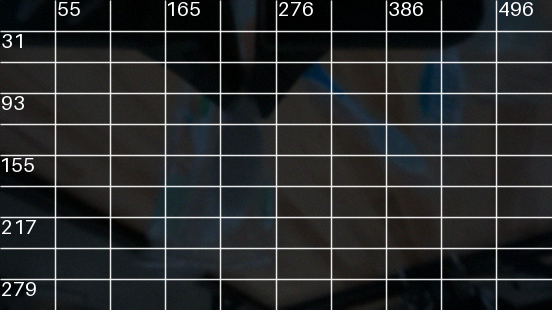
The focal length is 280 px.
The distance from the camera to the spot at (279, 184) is 37.2 centimetres.
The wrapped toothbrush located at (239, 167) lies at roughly 8.5 centimetres from the camera.
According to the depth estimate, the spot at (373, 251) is 52.1 centimetres from the camera.
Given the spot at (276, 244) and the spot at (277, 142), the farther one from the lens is the spot at (276, 244).
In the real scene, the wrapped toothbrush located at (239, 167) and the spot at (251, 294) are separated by 61.6 centimetres, point to point.
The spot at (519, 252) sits 52.8 centimetres from the camera.
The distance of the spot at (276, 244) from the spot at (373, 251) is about 18.7 centimetres.
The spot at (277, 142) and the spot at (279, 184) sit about 7.3 centimetres from each other.
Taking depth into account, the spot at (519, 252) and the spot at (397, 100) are 47.6 centimetres apart.
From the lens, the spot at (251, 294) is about 61.7 centimetres away.
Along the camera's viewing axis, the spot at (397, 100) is 29.4 centimetres out.
